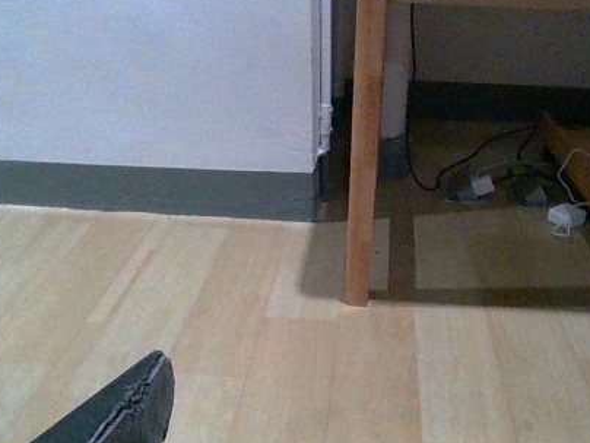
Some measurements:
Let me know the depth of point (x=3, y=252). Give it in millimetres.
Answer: 1139
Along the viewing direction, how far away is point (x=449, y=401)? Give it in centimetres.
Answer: 77.6
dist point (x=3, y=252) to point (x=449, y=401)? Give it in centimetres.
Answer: 85.8
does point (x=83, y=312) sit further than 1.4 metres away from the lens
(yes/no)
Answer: No.
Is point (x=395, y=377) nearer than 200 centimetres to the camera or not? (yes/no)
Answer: Yes.
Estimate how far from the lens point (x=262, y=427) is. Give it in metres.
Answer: 0.750
